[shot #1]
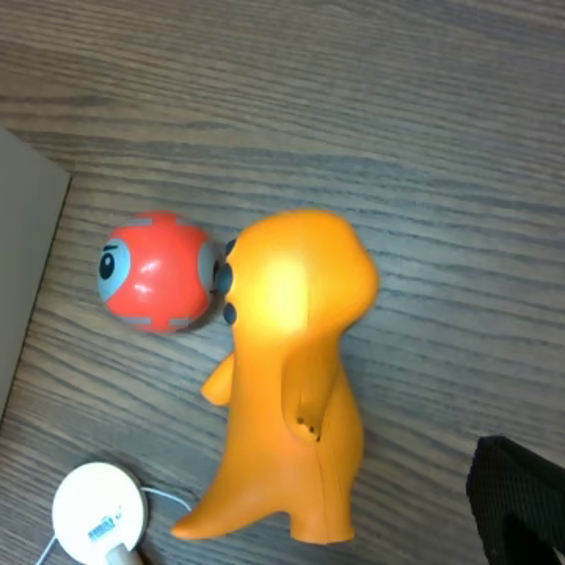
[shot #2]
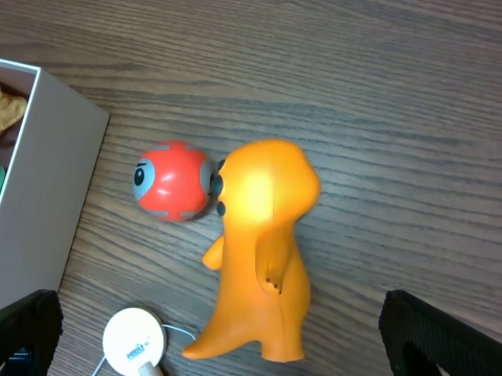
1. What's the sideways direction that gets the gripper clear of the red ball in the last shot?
right
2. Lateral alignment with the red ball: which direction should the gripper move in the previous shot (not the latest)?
left
